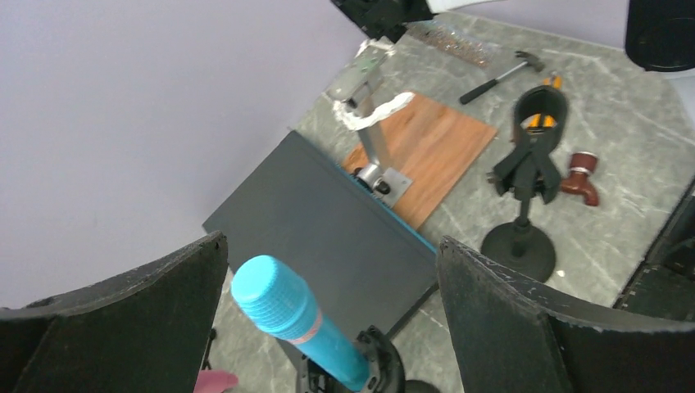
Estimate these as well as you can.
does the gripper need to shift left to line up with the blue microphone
yep
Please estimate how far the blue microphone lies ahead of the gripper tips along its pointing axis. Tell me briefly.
Looks like 0.015 m.
